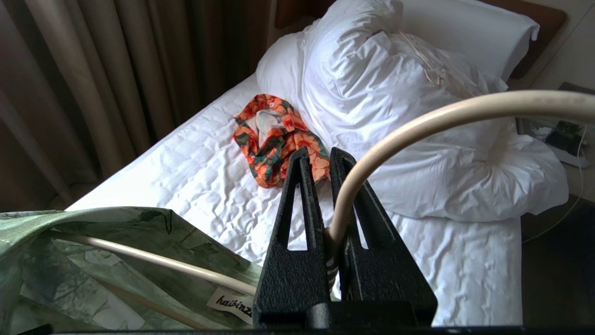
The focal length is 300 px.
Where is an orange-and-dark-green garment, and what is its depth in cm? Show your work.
Location: (274, 140)
Endpoints: (247, 161), (308, 128)
Apparent span = √((308 - 247)² + (161 - 128)²) = 69 px
True span ≈ 23.0 cm
Depth = focal length · true span / apparent span = 300 · 23.0 / 69 = 100.0 cm
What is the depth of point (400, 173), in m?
0.864
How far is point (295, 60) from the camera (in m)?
1.119
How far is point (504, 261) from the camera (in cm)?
85.1
